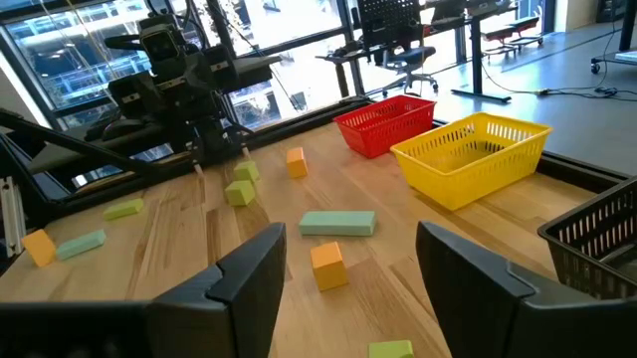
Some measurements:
What lateral offset do the fingertips have to make up to be aligned with the orange cube near (327, 266) in millimeters? Roughly is fine. Positive means right.
-8

how far do the fingers have to go forward to get to the orange cube near (327, 266)
[millimeters] Roughly is fine.
152

What's the spacing between the jaw tips and the teal bar near (337, 224) in millimeters? Roughly is fine.
263

Which direction, up or down in its own view, must the hand go to point right at the orange cube near (327, 266)?
down

